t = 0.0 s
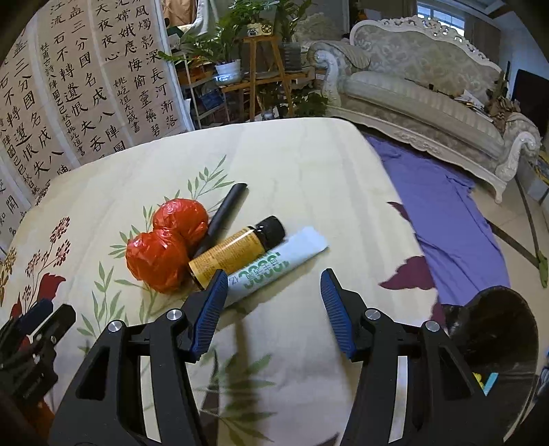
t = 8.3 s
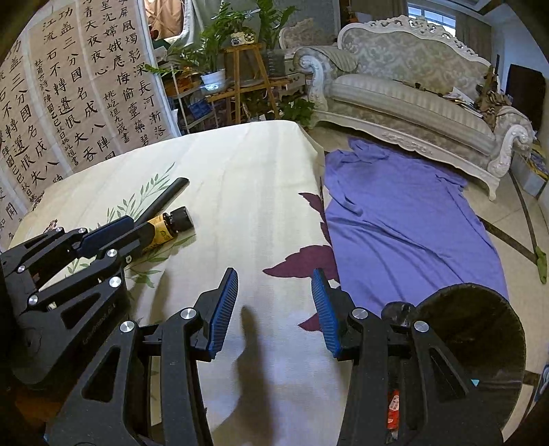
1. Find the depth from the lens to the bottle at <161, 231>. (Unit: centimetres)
16.0
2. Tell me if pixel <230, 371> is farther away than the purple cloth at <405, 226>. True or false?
false
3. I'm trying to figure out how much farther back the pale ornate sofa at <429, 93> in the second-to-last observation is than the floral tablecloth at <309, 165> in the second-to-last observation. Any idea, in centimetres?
71.7
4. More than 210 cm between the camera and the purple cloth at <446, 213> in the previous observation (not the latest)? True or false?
false
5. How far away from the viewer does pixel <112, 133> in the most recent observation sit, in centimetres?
75.4
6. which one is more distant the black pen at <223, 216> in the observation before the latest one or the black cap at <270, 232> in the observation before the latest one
black pen
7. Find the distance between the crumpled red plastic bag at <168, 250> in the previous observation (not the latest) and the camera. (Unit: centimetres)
12.5
